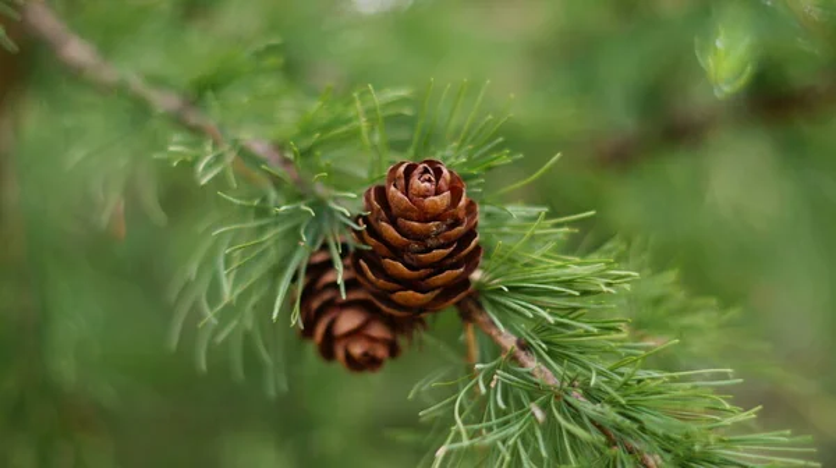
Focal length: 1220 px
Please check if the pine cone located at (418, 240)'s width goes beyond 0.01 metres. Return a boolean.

true

